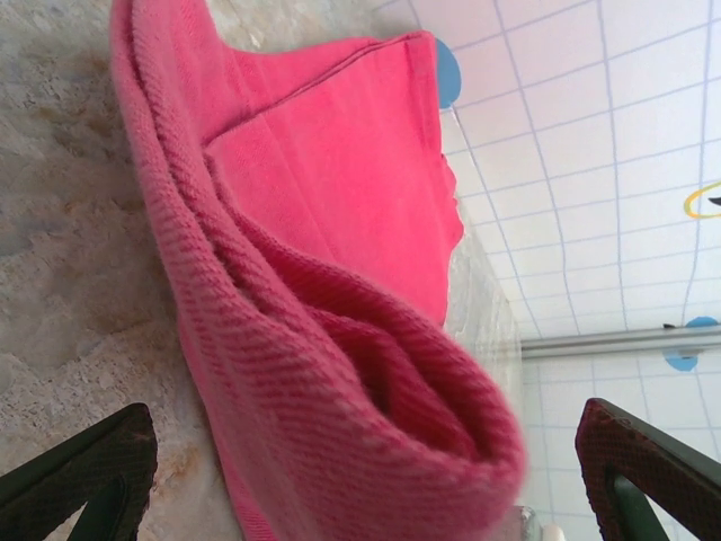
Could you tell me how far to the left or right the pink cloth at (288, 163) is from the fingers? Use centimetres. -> 4.0 cm left
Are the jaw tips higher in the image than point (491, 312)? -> no
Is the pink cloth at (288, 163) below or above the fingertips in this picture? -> above
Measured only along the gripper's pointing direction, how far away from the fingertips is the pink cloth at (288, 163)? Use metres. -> 0.165 m
